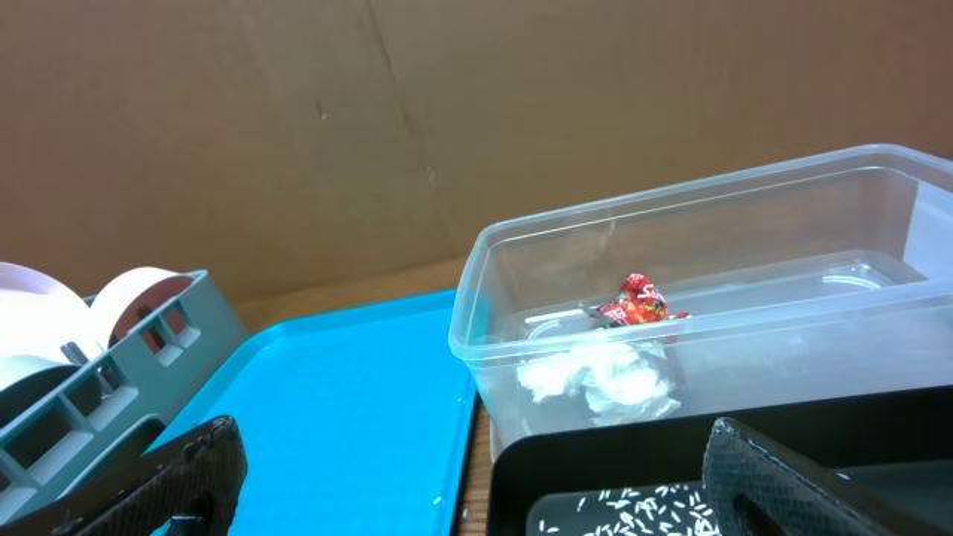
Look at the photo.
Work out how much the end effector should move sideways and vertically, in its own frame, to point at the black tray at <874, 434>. Right by 8.1 inches, down by 4.3 inches.
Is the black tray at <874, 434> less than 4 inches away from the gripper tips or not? No.
